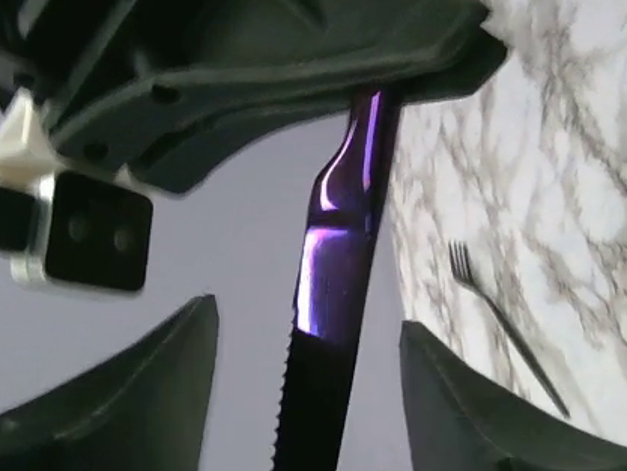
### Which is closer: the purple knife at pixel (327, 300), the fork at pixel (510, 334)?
The purple knife.

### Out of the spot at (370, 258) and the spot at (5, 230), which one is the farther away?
The spot at (5, 230).

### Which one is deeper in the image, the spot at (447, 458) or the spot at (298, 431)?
The spot at (298, 431).

